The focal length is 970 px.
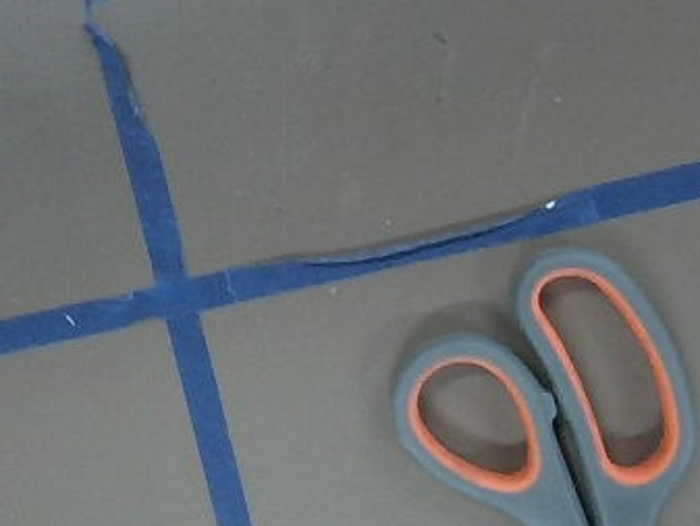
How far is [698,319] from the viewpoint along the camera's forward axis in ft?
0.877

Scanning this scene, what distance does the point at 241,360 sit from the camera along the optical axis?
27.5 centimetres

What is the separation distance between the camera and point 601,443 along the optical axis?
0.884ft

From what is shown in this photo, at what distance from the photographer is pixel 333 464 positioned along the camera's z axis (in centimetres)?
27.7

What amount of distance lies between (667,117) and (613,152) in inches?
0.67

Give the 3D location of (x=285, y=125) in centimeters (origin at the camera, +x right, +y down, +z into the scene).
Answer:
(-1.8, -3.8, 26.7)

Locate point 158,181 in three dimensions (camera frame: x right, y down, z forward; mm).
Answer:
(-53, -23, 270)

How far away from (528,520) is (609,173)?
100 millimetres

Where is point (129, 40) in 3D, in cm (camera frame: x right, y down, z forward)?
(-6.0, -6.1, 26.7)

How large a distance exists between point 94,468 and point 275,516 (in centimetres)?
5.5

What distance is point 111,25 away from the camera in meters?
0.267

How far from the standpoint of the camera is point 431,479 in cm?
27.6

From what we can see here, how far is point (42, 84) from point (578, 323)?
0.163 m

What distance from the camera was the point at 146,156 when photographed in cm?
27.0

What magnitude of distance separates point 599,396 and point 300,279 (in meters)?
0.091

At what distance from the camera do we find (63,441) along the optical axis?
11.01 inches

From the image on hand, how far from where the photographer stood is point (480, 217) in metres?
0.267

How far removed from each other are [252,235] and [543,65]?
0.301 feet
